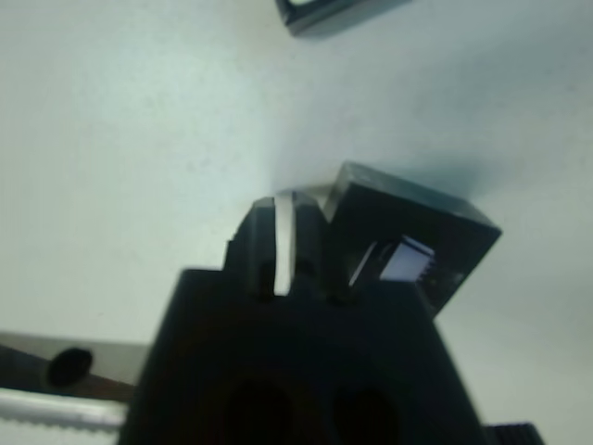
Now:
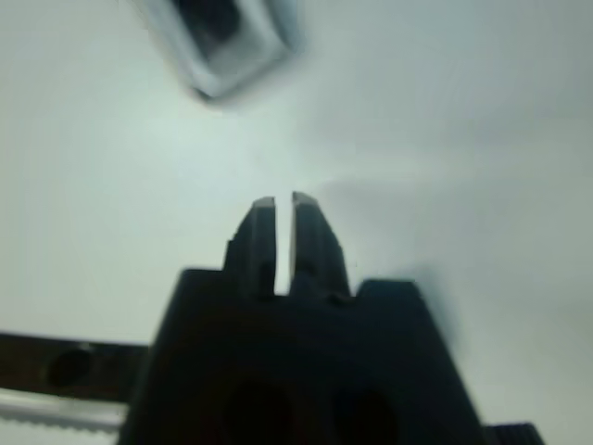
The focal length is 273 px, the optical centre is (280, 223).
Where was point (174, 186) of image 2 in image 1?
[200, 153]
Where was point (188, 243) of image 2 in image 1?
[216, 231]
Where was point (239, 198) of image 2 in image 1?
[299, 173]
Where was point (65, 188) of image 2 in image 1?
[31, 151]
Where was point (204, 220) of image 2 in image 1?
[242, 201]
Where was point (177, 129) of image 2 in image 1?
[210, 61]
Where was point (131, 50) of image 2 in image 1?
out of view
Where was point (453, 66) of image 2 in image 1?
out of view
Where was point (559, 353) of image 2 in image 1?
out of view
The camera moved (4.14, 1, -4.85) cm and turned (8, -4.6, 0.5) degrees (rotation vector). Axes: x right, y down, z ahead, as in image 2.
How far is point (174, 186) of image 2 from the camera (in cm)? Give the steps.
Match in image 1: (200, 153)
Lens distortion: small
Corrected for the turn = (200, 153) rotated by (-8, 4.6, -0.5) degrees = (225, 194)
Parallax in x = 225 - 174 = 51 px
Pixels from centre = 225 - 280 = -55 px
Depth = (focal length × move right - pixels from centre × move ahead) / parallax = (273 × 4.14 - (-55) × (-4.85)) / 51 = (1130.22 - 266.75) / 51 = 863.47 / 51 = 16.9 cm
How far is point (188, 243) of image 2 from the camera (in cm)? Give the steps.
Match in image 1: (216, 231)
Lens distortion: small
Corrected for the turn = (216, 231) rotated by (-8, 4.6, -0.5) degrees = (238, 270)
Parallax in x = 238 - 188 = 50 px
Pixels from centre = 238 - 280 = -42 px
Depth = (focal length × move right - pixels from centre × move ahead) / parallax = (273 × 4.14 - (-42) × (-4.85)) / 50 = (1130.22 - 203.7) / 50 = 926.52 / 50 = 18.5 cm
